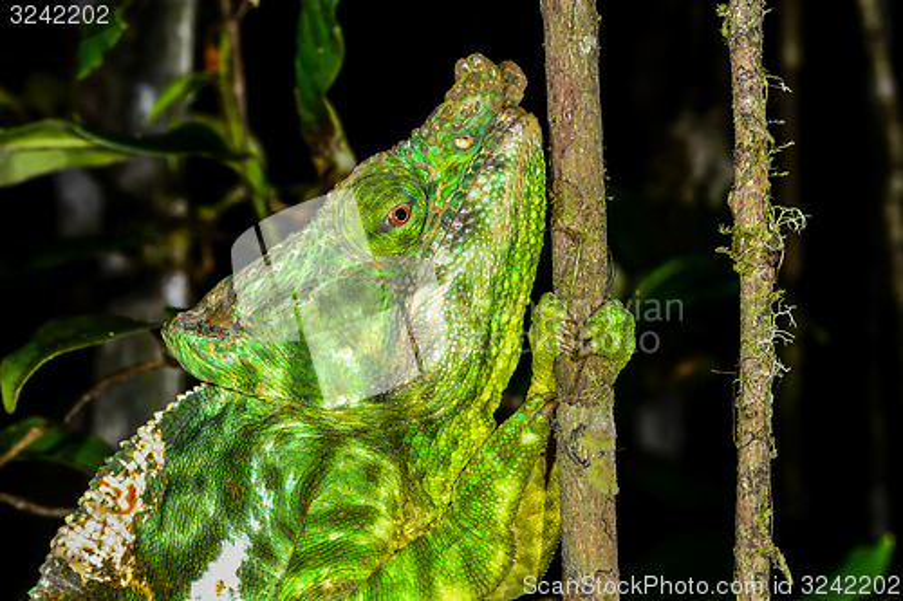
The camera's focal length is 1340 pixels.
The estimated depth of the spot at (336, 302) from the camera is 28.0 cm.
The depth of the green chameleon at (356, 396) is 28.4 cm.
The spot at (744, 31) and the green leaf at (179, 92) differ in depth, and the closer of them is the spot at (744, 31).
The depth of the spot at (504, 82) is 28.3 cm.
The depth of the spot at (344, 475) is 27.6 cm.
A straight line from the green leaf at (179, 92) to the green chameleon at (356, 396) would be 14.1 cm long.
